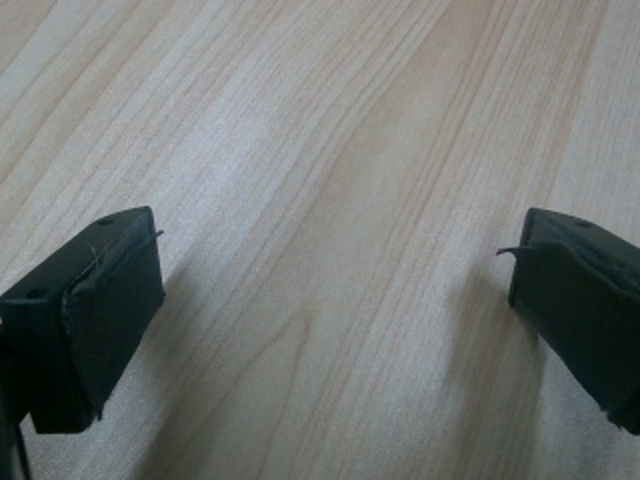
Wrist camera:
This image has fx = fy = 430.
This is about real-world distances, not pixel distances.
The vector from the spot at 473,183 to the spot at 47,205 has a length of 110 millimetres.
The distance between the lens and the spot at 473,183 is 115 millimetres.
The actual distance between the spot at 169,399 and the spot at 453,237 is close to 76 millimetres.
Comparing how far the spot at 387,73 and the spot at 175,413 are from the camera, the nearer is the spot at 175,413.
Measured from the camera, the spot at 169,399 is 90 millimetres away.
